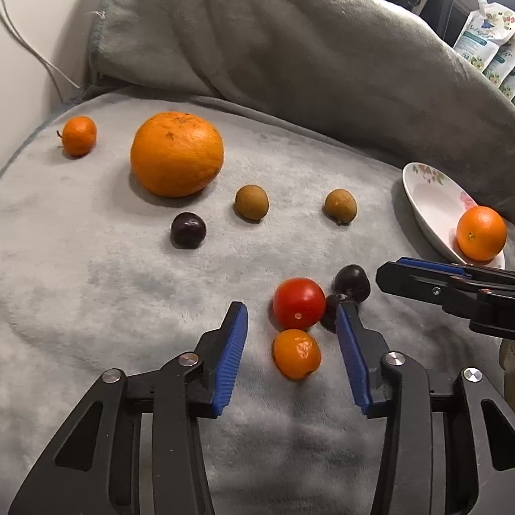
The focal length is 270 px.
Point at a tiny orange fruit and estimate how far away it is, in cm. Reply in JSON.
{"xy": [296, 349], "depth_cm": 12.8}
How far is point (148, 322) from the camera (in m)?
0.123
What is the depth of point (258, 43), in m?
0.227
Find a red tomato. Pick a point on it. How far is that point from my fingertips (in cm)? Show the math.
Where the fingertips would meet: pixel (291, 309), depth ~ 13.1 cm
Red tomato: pixel (298, 299), depth ~ 14.2 cm
Ahead = object depth - fingertip depth = 14.2 - 13.1 = 1.1 cm
Right of the fingertips ~ 0.4 cm
Down from the fingertips ~ -0.3 cm
Total distance = sqrt(ahead**2 + right**2 + down**2) = sqrt(1.1**2 + 0.4**2 + (-0.3)**2) = 1.2 cm
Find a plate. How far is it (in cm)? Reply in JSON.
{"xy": [438, 201], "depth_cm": 31.7}
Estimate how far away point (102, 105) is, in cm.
21.7
